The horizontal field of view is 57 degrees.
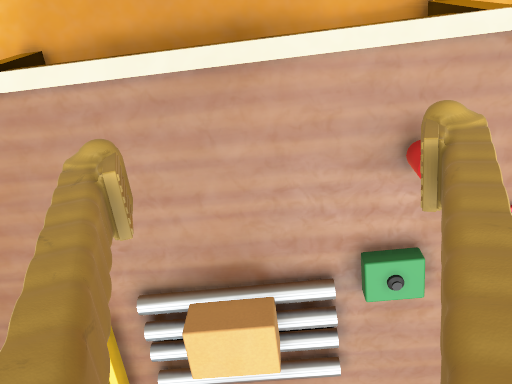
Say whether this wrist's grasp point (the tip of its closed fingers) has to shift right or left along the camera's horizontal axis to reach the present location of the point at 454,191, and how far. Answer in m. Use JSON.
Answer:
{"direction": "right", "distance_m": 0.053}

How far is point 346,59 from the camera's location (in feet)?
2.25

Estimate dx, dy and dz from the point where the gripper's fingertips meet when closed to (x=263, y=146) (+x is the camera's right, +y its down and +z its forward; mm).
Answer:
(5, -55, 510)

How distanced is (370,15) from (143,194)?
3.373 feet

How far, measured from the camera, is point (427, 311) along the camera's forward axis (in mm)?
866

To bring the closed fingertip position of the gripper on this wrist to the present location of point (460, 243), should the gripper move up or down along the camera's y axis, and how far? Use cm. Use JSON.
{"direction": "down", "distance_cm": 2.9}

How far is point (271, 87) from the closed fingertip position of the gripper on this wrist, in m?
0.49

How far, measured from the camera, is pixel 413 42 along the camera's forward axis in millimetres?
673

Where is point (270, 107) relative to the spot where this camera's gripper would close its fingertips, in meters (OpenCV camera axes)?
(0.015, -0.112, 0.484)

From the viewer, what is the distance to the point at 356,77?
0.70 metres

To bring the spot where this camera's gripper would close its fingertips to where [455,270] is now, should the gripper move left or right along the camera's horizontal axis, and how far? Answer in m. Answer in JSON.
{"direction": "right", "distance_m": 0.038}

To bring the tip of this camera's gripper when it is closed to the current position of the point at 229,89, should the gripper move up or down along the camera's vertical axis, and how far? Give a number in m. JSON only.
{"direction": "up", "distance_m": 0.137}

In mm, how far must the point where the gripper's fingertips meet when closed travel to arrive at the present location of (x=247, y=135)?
509

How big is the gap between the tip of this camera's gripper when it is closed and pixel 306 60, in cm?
49.1

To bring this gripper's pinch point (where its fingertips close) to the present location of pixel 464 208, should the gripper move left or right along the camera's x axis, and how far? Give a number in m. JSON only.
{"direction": "right", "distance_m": 0.052}

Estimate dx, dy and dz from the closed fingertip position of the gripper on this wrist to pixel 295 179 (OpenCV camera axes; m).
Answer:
(0.057, -0.004, 0.532)

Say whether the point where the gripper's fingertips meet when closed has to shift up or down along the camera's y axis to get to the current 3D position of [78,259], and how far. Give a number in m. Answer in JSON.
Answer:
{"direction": "down", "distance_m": 0.035}

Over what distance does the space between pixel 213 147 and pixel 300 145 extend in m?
0.14

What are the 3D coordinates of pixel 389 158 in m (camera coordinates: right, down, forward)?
(0.211, -0.053, 0.746)

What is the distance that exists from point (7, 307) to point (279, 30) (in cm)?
108.6
